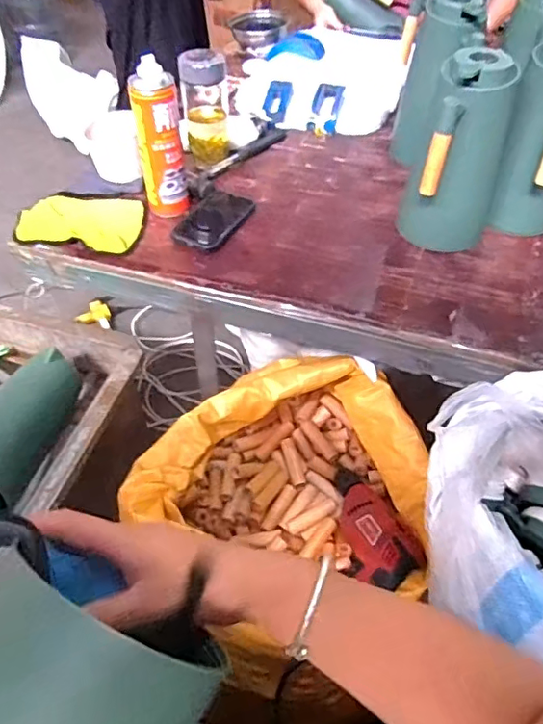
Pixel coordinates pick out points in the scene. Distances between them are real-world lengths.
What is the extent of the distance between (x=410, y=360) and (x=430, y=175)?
0.246 meters

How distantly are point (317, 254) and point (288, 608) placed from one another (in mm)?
568

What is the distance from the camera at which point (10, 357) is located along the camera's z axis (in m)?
1.016

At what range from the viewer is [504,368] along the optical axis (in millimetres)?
697

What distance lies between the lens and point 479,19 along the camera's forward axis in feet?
2.741

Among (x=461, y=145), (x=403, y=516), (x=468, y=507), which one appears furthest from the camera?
(x=403, y=516)

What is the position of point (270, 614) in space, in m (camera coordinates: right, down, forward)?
(-0.001, 0.161, 0.351)

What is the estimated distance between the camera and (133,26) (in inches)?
57.83

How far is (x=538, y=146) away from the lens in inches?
30.05

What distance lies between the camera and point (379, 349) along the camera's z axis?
754 mm

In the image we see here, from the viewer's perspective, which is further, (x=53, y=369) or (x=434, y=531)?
(x=53, y=369)

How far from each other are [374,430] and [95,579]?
1.893 feet

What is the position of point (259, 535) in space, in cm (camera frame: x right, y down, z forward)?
(-1.9, 27.3, 86.8)

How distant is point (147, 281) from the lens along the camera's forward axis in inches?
31.51

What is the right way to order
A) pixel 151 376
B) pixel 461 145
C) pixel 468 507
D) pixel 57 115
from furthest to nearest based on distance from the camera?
1. pixel 57 115
2. pixel 151 376
3. pixel 461 145
4. pixel 468 507

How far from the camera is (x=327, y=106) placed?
111.0 centimetres

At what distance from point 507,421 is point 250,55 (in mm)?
1140

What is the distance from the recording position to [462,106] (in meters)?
0.698

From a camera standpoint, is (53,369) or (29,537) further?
(53,369)

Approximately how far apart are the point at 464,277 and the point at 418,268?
0.220ft

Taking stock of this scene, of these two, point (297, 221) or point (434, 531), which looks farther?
point (297, 221)

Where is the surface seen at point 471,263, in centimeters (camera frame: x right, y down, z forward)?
(29.8, -14.7, 82.4)

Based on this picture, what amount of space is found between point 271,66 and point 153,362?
0.823 m
